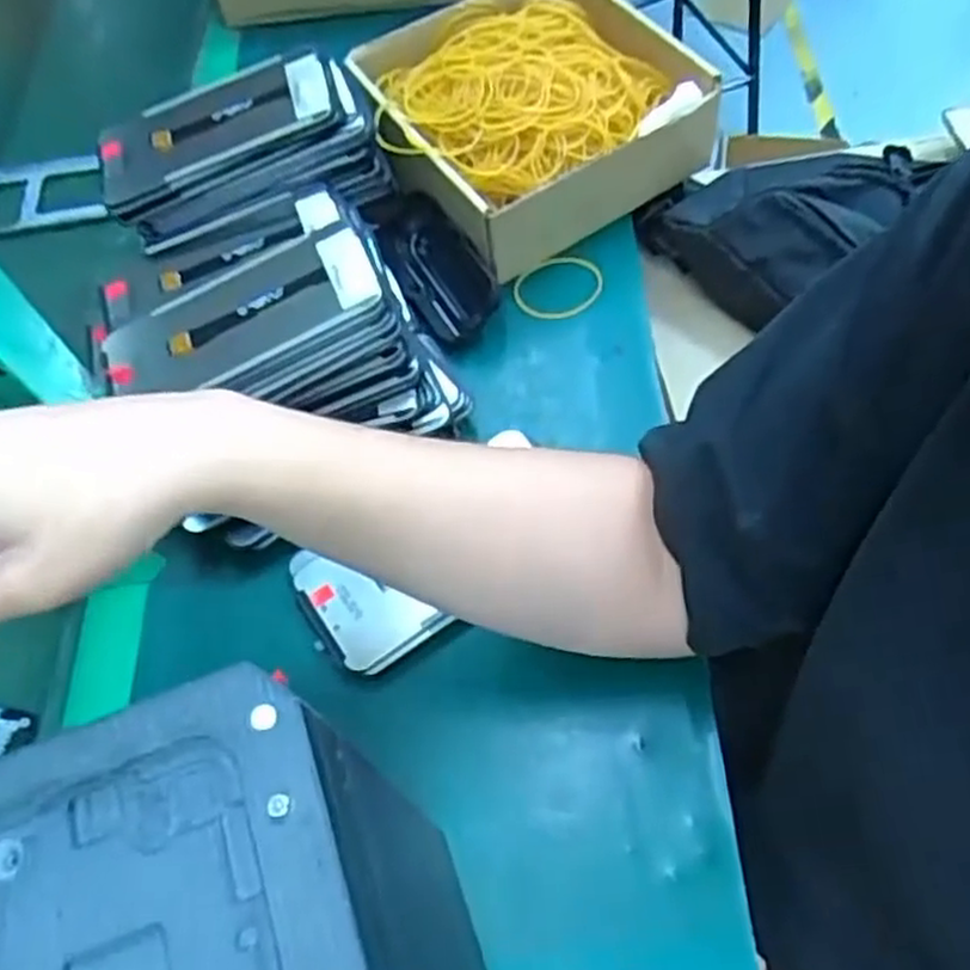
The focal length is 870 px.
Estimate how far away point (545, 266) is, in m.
0.58
